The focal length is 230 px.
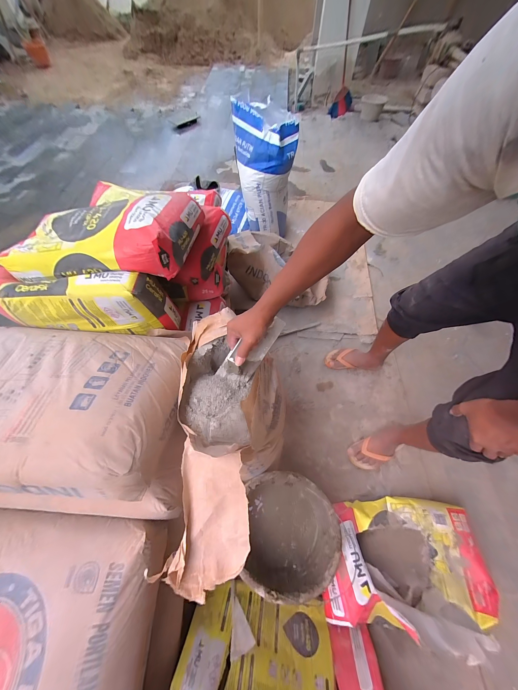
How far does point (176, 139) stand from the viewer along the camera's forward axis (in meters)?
2.139

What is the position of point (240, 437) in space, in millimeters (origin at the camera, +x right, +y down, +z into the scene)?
(-36, 182, 448)

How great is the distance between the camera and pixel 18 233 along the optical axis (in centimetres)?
147.7

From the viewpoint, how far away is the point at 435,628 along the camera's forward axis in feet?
1.662

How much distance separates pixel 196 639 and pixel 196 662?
0.034 m

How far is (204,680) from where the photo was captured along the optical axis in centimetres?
46.9

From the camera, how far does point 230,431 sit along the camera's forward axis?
443 millimetres

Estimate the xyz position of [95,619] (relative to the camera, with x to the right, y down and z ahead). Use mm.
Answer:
(-273, 457, 379)

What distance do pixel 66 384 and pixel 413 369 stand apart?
1.224m

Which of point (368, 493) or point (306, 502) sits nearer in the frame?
point (306, 502)

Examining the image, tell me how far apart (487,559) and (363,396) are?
0.599 metres

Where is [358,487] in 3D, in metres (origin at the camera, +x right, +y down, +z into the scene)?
(0.352, 0.502, 0.804)

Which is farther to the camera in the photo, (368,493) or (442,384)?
(442,384)

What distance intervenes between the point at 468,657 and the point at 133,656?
0.670 meters

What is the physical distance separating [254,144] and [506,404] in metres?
1.211

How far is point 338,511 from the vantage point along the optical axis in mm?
716

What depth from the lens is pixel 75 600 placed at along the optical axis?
385 millimetres

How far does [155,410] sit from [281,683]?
679 millimetres

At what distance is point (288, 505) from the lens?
711 mm

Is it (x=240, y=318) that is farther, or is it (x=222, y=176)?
(x=222, y=176)

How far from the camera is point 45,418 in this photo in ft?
1.303

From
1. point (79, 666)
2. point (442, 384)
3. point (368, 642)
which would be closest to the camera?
point (79, 666)

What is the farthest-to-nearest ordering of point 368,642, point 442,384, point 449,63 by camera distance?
point 449,63 → point 442,384 → point 368,642
